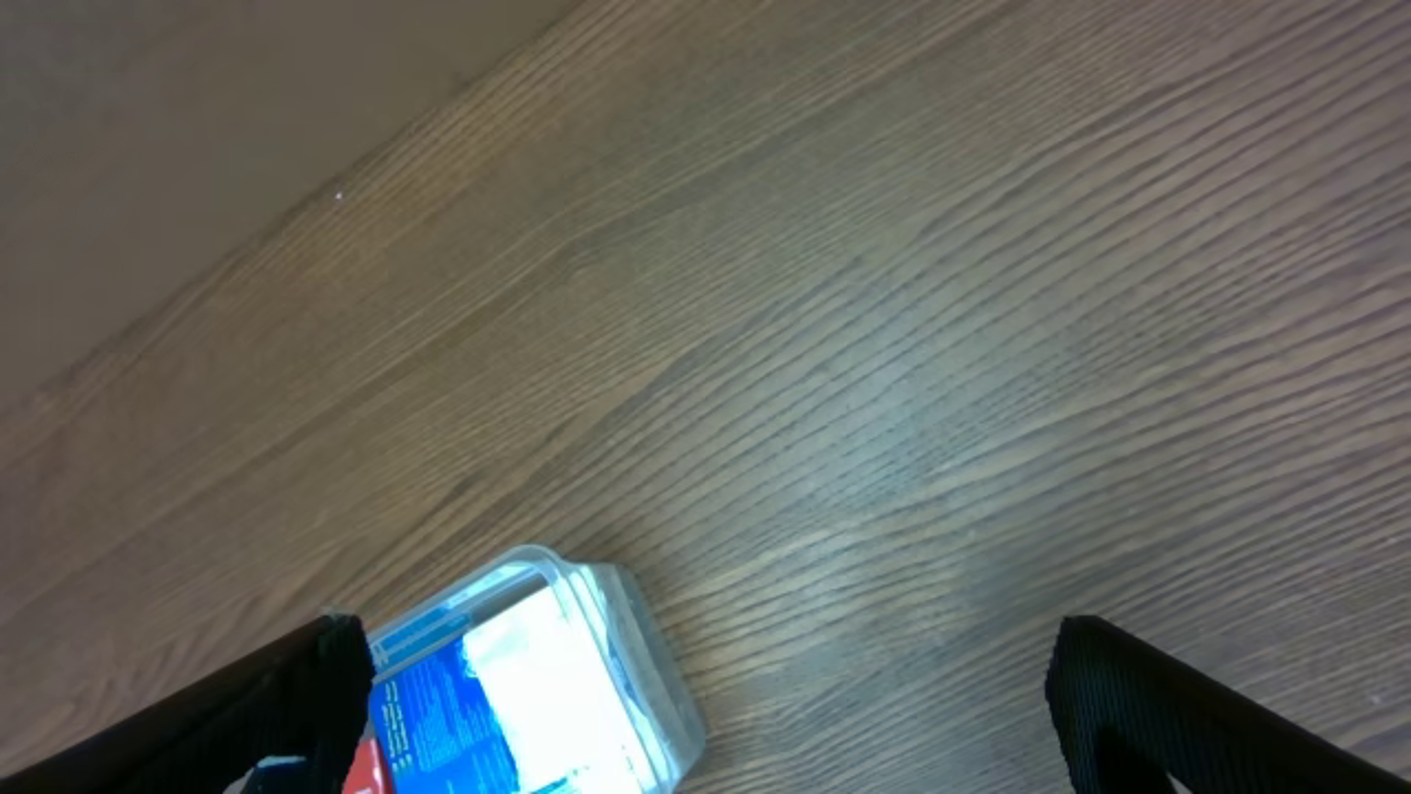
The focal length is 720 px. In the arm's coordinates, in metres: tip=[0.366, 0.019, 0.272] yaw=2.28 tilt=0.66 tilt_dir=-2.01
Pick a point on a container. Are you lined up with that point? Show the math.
Container: pixel (532, 698)
Spot straight below the gripper: (867, 551)
Gap right in the picture ≈ -0.161 m
Gap up in the picture ≈ -0.074 m
Picture right, in the arm's axes = (cos(yaw), sin(yaw)) = (cos(2.28), sin(2.28)) = (-0.651, 0.759)
Picture up, in the arm's axes = (-sin(yaw), cos(yaw)) = (-0.759, -0.651)
Move = gap right · picture right + gap up · picture up = -0.161 · (-0.651, 0.759) + (-0.074) · (-0.759, -0.651) = (0.161, -0.074) m
Goal = tip + move = (0.366, 0.019) + (0.161, -0.074) = (0.527, -0.055) m
Distance to move = √(0.161² + (-0.074)²) = 0.177 m
Lined up (within 0.02 m)? 0.177 ≥ 0.02, so no
